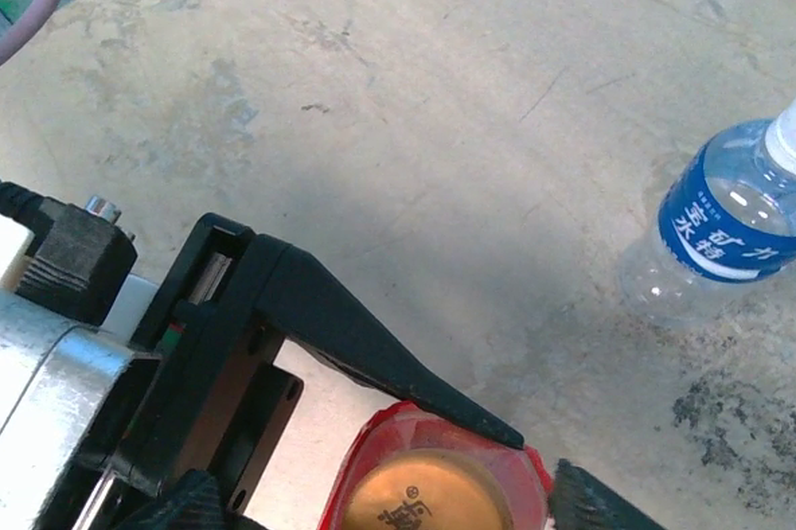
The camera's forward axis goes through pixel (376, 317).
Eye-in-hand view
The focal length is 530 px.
Find the displacement vector from the gripper fingertips to the blue-label bottle, in cm, with components along the camera axes, x right, y down, z forward. -> (14.9, -7.6, 12.4)
